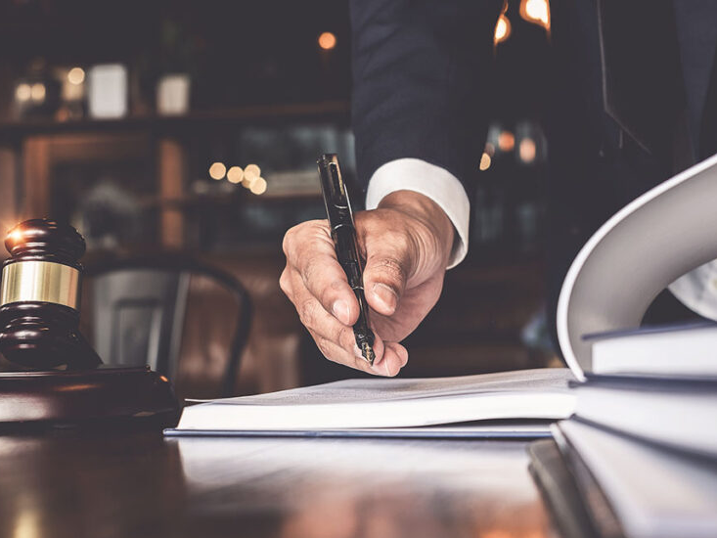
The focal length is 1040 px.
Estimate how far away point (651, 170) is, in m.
0.90
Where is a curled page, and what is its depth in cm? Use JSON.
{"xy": [693, 222], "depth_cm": 55.7}
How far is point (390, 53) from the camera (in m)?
0.91
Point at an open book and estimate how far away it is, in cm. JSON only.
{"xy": [583, 305], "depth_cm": 55.5}
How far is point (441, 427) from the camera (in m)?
0.56
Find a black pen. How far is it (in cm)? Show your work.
Position in the image: (346, 246)
Edge pixels: (327, 154), (371, 364)
Span in the image = √((371 − 327)² + (364 − 154)²) = 215 px
Actual span ≈ 13.9 cm
Depth = focal length × actual span ÷ span in the image = 1040 × 13.9 ÷ 215 = 67.2 cm
